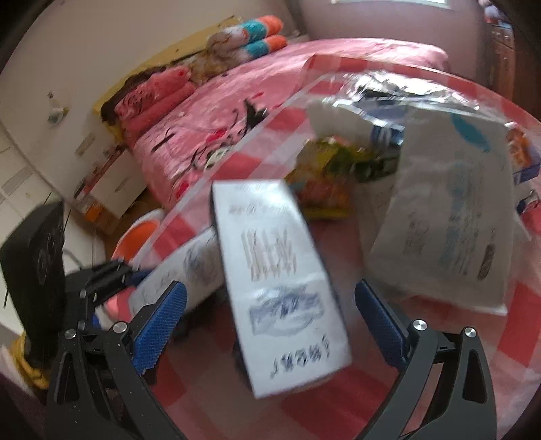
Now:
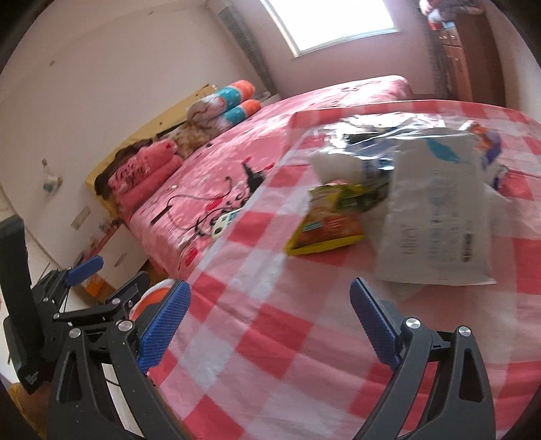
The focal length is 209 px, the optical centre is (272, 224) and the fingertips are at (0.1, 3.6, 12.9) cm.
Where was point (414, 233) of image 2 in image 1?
[423, 228]
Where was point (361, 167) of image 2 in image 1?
[370, 130]
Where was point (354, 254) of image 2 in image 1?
[334, 232]
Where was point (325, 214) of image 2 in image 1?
[309, 176]
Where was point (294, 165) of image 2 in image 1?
[299, 108]
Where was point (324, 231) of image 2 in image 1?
[304, 196]
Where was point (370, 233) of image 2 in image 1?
[361, 211]
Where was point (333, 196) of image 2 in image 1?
[326, 155]
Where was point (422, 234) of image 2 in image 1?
[433, 232]
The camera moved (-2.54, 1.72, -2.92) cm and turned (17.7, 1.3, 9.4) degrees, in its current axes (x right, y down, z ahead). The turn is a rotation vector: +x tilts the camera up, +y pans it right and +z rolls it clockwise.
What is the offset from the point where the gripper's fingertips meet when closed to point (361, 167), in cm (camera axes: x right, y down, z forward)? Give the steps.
In image 1: (370, 130)
Lens distortion: too large to triangulate
Depth by eye ≈ 18.2 cm
Right of the camera ≈ 8.5 cm
Down from the camera ≈ -5.4 cm
From the fingertips = (right, down, depth) − fingertips = (8.5, -5.4, 18.2) − (0.1, 3.6, 12.9) = (8.4, -9.0, 5.3) cm
Would closing now pinch that exact spot? no
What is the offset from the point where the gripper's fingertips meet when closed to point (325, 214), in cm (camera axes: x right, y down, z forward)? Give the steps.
In image 1: (309, 176)
Lens distortion: small
Without the rotation = (309, 176) rotated by (-17.7, -1.3, -9.4) degrees = (300, 236)
Parallax in x = 300 − 325 = -25 px
Pixels from centre = 300 − 272 = 28 px
Depth = (focal length × move right − pixels from centre × move ahead) ÷ parallax = (209 × (-2.54) − 28 × (-2.92)) ÷ (-25) = (-530.86 − (-81.76)) ÷ (-25) = -449.1 ÷ (-25) = 18.0 cm
Right of the camera = (x − centre x) × depth ÷ focal length = (325 − 272) × 18.0 ÷ 209 = 4.6 cm
Down from the camera = (y − centre y) × depth ÷ focal length = (214 − 224) × 18.0 ÷ 209 = -0.9 cm
From the fingertips = (right, down, depth) − fingertips = (4.6, -0.9, 18.0) − (0.1, 3.6, 12.9) = (4.5, -4.5, 5.1) cm
Would closing now pinch that exact spot? no
